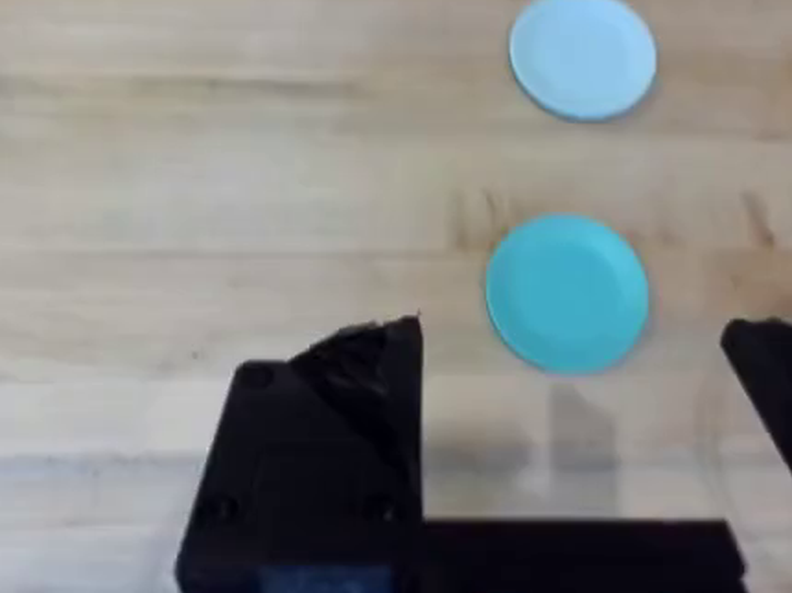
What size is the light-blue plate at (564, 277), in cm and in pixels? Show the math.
Real size ≈ 11.3 cm
Edges: (487, 293), (647, 293)
Apparent size = 647 - 487 = 160 px
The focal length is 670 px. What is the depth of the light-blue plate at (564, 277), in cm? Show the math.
Depth = focal length * real size / apparent size = 670 * 11.3 / 160 = 47.3 cm
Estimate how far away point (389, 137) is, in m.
0.500
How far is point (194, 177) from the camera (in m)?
0.483
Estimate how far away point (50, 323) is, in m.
0.450
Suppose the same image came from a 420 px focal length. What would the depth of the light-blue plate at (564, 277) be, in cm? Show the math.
Depth = focal length * real size / apparent size = 420 * 11.3 / 160 = 29.7 cm
